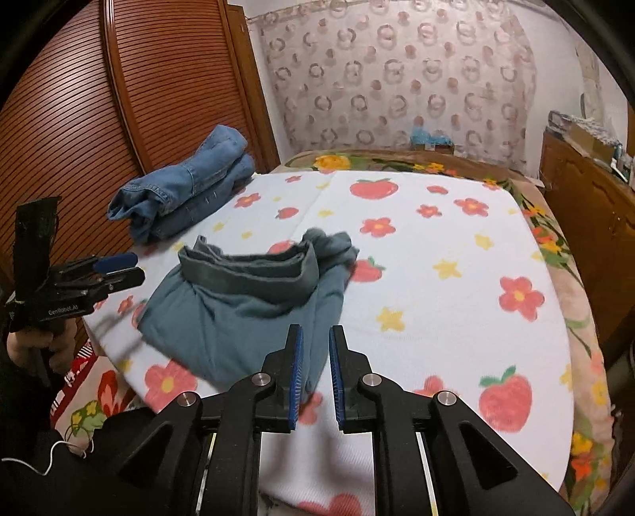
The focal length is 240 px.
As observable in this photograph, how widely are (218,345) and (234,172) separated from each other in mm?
363

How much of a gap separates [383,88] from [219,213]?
180.9 centimetres

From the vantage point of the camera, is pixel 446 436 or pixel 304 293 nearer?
pixel 446 436

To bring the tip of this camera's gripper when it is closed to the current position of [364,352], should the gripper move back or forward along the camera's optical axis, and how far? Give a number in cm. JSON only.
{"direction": "forward", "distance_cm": 6.8}

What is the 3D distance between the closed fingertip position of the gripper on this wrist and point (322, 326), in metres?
0.083

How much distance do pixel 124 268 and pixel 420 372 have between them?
0.336m

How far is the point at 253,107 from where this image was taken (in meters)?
1.146

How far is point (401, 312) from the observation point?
0.719ft

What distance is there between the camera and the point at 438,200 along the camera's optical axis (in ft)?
1.134

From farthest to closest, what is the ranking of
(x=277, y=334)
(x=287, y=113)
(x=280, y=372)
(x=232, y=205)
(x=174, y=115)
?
(x=287, y=113) → (x=174, y=115) → (x=232, y=205) → (x=277, y=334) → (x=280, y=372)

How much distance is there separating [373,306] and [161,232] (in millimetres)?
366

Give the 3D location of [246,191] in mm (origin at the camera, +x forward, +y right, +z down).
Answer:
(491, -146, -171)

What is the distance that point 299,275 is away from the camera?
0.744ft

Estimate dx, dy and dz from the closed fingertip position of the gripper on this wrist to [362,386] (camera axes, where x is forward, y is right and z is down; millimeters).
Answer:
(-53, 14, 1)

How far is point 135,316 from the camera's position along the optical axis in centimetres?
27.0

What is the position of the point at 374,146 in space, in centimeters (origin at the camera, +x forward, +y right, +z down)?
(186.0, 48.6, -105.5)

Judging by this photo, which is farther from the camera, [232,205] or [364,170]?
[364,170]

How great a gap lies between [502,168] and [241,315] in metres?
1.500

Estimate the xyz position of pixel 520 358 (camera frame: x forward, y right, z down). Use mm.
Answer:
(152, 178, 74)

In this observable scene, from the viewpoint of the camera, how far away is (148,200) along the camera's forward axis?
1.069 feet

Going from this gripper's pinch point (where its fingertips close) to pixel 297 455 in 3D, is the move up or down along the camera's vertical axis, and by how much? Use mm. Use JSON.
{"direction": "down", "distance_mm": 92}

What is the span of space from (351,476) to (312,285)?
0.543 feet

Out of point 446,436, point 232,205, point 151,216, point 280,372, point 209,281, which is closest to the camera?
point 446,436

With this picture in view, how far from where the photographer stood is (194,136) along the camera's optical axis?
890mm

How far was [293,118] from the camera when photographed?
1.962 meters

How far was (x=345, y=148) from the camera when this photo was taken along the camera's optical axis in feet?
6.480

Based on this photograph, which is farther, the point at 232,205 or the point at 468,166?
the point at 468,166
